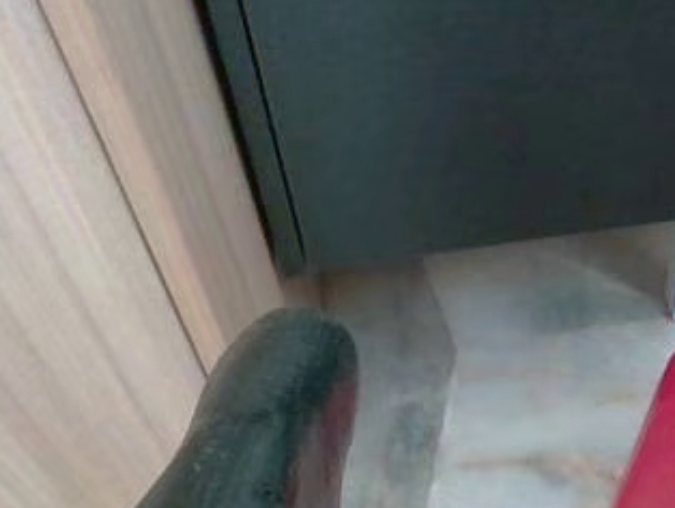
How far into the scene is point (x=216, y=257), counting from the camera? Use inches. 18.7
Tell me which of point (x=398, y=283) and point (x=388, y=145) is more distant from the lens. point (x=398, y=283)
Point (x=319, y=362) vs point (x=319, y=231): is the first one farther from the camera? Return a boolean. false
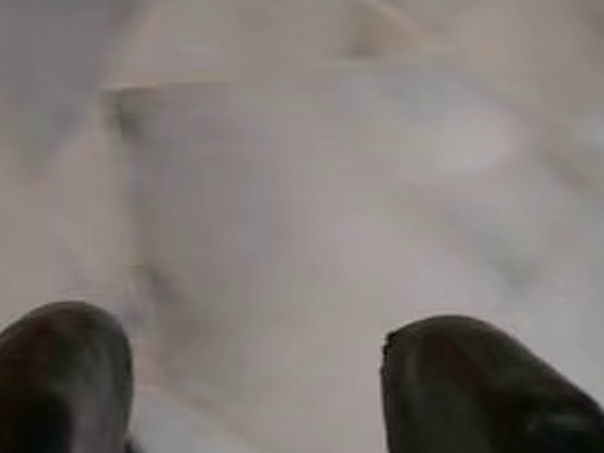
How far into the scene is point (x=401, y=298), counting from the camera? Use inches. 26.0
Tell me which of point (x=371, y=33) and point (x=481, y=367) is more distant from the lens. point (x=371, y=33)
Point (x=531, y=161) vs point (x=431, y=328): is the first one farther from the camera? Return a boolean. true
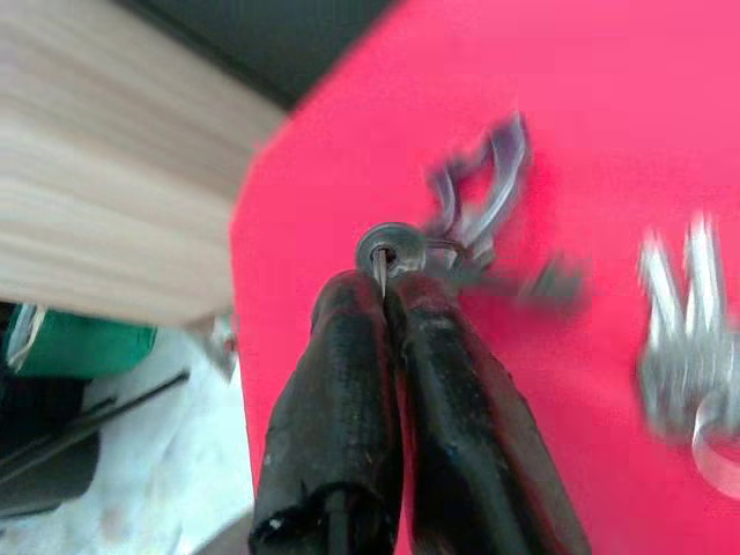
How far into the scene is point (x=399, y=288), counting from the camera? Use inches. 3.5
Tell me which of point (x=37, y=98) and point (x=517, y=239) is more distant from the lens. point (x=37, y=98)
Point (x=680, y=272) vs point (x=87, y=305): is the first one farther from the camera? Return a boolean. false
